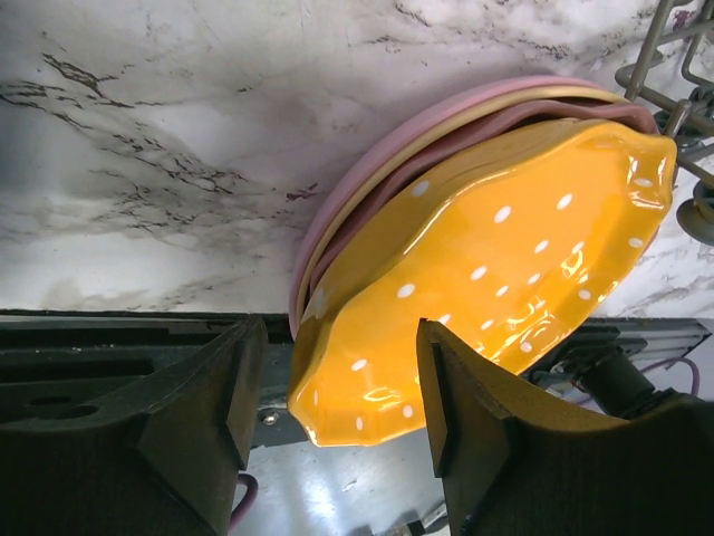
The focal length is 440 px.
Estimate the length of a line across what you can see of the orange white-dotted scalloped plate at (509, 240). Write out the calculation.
Actual size ≈ 16.3 cm
Edges: (293, 412), (649, 135)
Size in the image = √((649 - 293)² + (412 - 135)²) = 451 px
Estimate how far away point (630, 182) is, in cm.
18.6
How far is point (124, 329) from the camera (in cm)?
20.7
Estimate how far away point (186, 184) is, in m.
0.165
